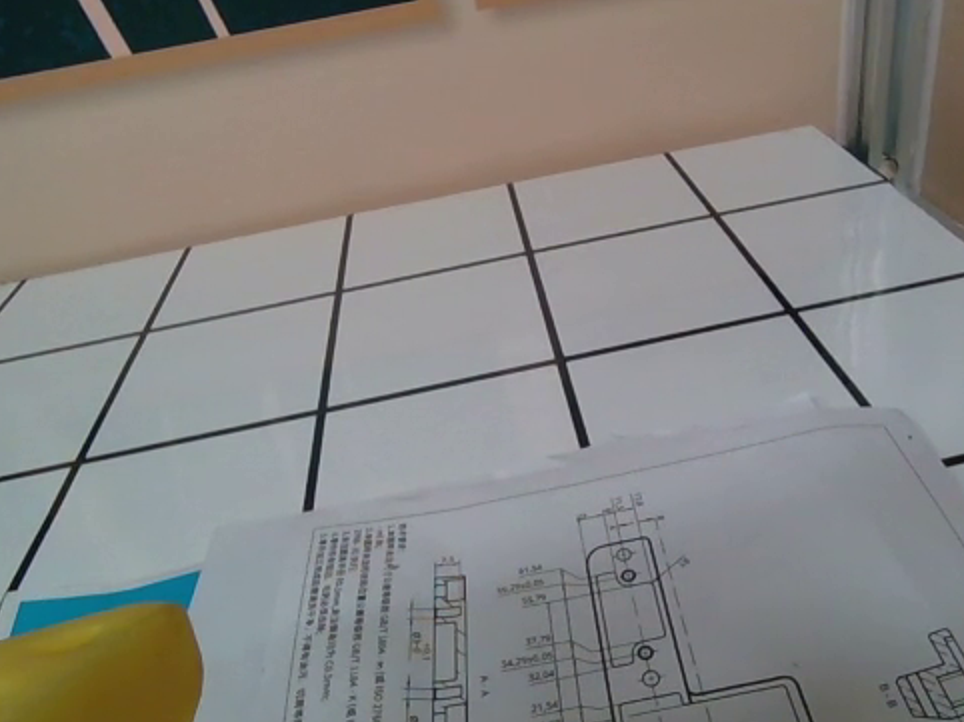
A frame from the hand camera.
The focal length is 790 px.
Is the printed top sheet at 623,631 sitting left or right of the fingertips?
Easy: right.
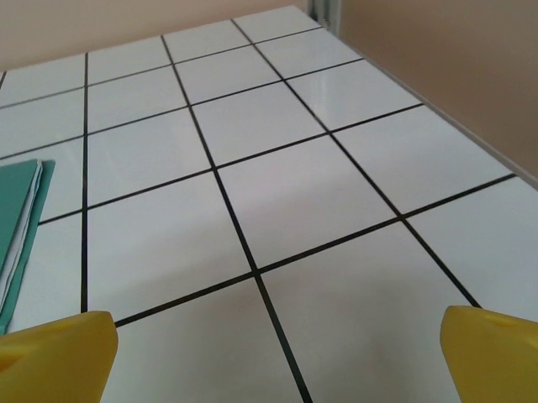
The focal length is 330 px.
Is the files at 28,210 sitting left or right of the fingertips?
Easy: left.
